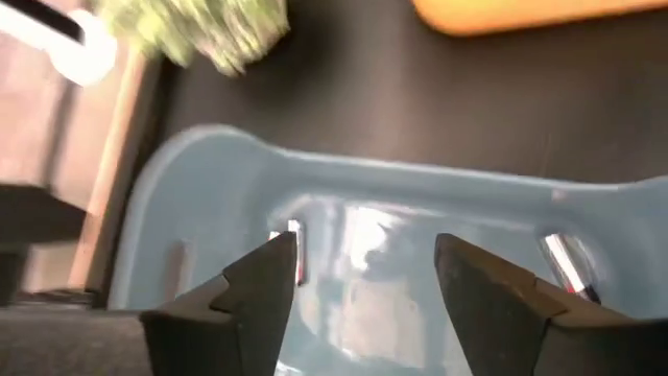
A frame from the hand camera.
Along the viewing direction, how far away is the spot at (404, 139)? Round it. Roughly 26 centimetres
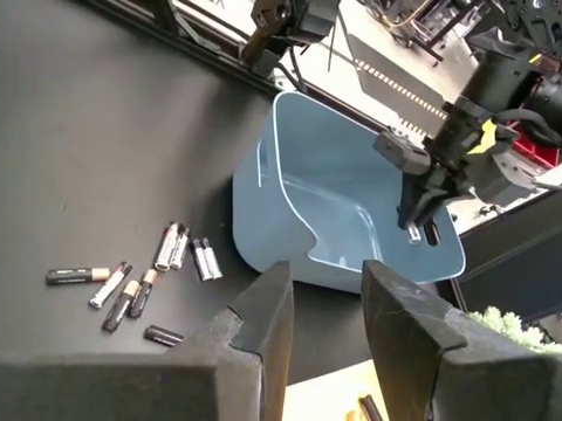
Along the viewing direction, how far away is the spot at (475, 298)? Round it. Roughly 149 centimetres
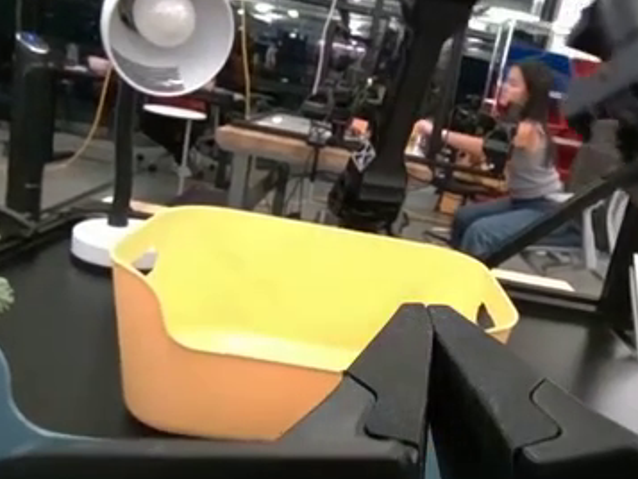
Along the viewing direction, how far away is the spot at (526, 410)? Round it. Roughly 6 centimetres
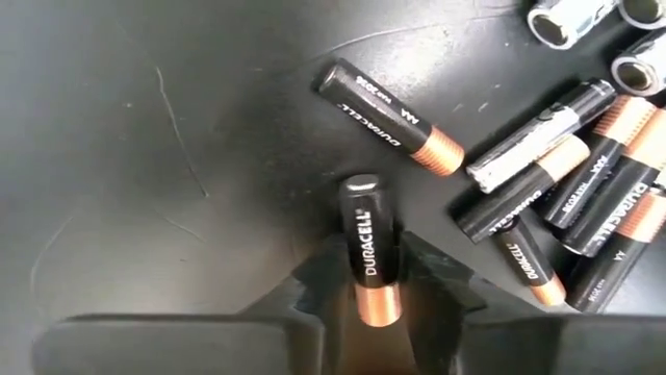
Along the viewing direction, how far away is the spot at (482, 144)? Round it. Roughly 10 centimetres
